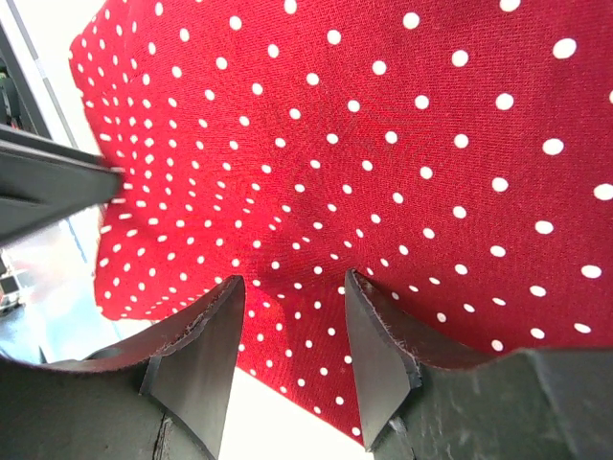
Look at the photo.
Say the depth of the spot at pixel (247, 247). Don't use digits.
fifteen centimetres

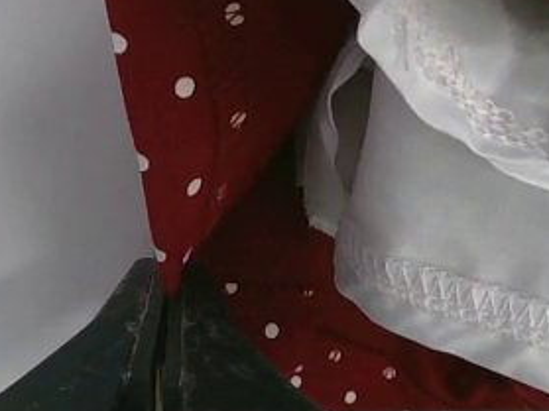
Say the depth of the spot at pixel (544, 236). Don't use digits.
ten centimetres

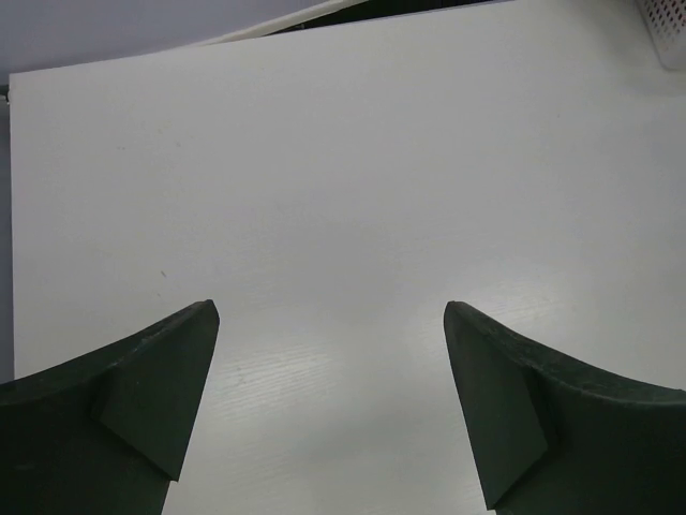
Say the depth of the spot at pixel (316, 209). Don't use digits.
forty-seven centimetres

